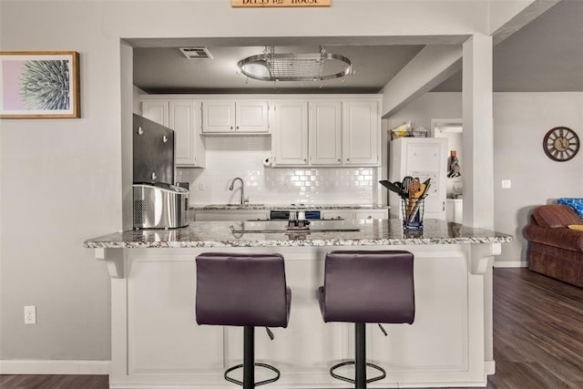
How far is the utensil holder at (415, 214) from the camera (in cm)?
229.3
